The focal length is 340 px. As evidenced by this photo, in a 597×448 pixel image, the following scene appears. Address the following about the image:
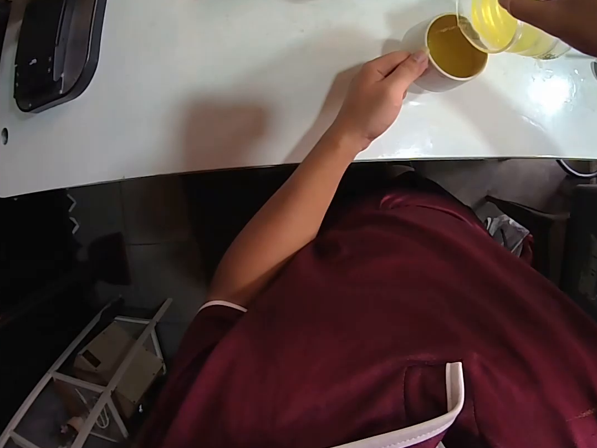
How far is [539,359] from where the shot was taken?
6.14 inches

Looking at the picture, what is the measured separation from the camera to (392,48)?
40.0 centimetres

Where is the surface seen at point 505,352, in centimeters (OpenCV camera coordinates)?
(12.0, 8.1, 16.8)

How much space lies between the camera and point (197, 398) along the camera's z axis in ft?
0.676

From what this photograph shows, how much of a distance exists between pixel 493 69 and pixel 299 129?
0.288m

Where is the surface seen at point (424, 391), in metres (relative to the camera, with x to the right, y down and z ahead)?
(0.061, 0.090, 0.155)

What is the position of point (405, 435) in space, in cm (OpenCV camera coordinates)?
(4.3, 9.8, 12.8)

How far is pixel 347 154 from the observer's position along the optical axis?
13.21 inches

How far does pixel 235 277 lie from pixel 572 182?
1647mm

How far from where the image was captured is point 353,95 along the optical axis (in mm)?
325

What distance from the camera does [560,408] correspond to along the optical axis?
0.411ft

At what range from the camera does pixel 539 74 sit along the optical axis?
0.377m

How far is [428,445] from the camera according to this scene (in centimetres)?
12.7

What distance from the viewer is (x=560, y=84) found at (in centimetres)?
37.8
